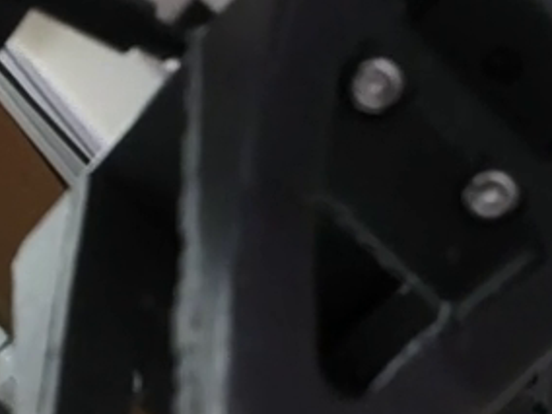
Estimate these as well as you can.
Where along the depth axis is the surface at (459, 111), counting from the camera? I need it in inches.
5.2

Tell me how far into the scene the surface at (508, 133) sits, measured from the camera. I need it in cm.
13.6

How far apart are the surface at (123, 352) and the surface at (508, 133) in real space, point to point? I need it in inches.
2.4

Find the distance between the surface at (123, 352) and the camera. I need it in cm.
13.2

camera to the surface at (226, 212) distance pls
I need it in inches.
3.9

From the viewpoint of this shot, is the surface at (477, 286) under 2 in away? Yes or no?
No.

